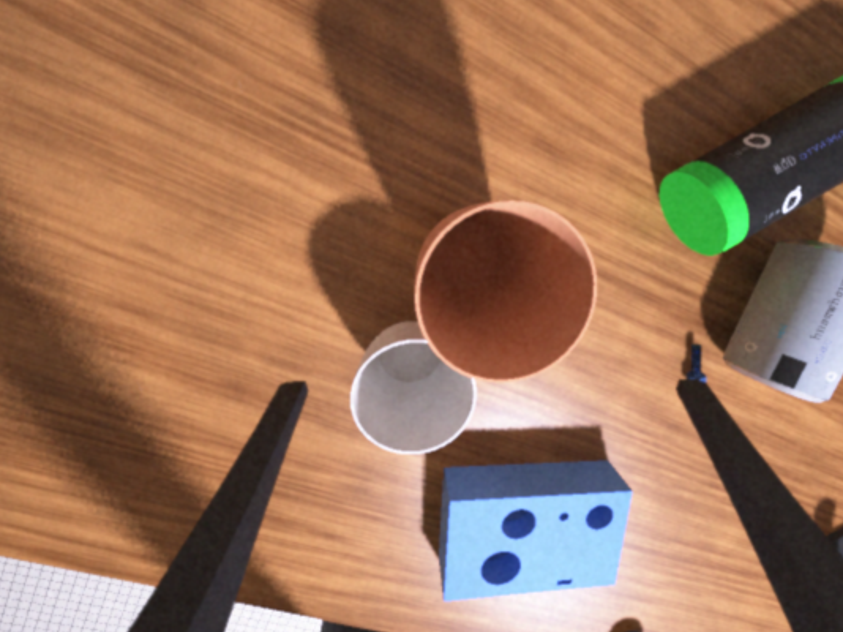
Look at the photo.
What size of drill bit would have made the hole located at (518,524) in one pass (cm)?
2.9
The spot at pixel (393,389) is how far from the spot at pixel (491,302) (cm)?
10.2
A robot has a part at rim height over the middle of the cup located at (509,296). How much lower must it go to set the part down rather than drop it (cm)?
12.9
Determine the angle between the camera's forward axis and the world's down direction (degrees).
17
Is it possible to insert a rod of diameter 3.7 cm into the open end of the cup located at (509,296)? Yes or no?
yes
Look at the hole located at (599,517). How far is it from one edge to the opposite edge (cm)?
2.4
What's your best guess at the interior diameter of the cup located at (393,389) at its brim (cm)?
7.3
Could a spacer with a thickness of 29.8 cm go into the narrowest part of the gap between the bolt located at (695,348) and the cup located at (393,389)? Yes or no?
no
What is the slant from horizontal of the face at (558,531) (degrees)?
0
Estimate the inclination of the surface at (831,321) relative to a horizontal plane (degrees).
25
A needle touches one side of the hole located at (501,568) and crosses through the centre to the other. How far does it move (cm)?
3.4
